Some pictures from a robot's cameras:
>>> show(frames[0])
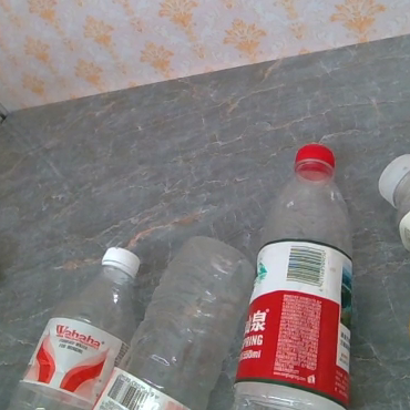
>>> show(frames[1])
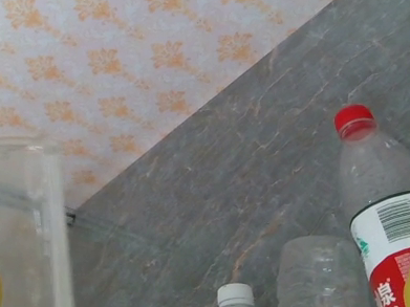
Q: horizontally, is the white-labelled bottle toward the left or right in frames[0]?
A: Left
